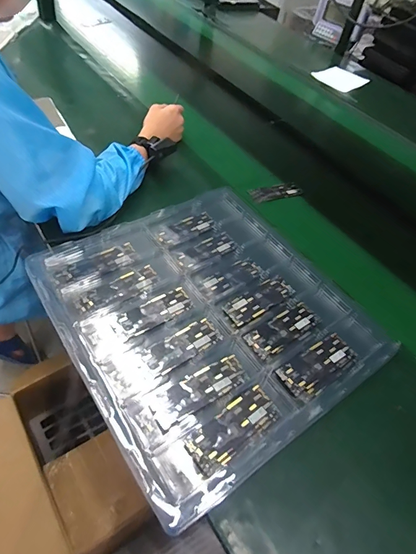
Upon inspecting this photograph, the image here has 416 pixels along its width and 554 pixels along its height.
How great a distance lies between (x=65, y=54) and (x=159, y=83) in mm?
426

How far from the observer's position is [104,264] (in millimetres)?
609

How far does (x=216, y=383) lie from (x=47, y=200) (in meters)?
0.368

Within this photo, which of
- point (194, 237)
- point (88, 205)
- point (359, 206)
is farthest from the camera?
point (359, 206)

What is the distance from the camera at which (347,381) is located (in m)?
0.518

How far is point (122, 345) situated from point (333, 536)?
1.120ft

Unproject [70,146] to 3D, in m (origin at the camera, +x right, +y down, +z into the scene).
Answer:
(-0.220, -0.209, 0.597)

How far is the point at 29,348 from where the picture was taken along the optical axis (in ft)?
3.781

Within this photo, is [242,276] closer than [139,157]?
Yes

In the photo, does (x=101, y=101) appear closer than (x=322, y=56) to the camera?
Yes

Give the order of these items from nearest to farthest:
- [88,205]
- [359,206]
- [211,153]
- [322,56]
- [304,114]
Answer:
[88,205] → [211,153] → [359,206] → [304,114] → [322,56]

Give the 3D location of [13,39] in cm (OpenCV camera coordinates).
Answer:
(-57.6, -70.2, 109.9)

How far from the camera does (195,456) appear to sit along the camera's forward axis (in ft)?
1.441

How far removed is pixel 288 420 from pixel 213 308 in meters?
0.192

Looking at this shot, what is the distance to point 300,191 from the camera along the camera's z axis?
2.684 ft

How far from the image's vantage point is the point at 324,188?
1144 millimetres

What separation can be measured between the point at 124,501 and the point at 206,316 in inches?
19.67

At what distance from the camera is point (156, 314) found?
557 millimetres

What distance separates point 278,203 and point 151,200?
266 millimetres

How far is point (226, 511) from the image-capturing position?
0.408 meters

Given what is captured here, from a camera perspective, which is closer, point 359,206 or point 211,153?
point 211,153

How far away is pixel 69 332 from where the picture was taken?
1.690 feet

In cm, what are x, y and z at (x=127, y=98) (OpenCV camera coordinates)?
(-20.7, -46.0, 95.8)
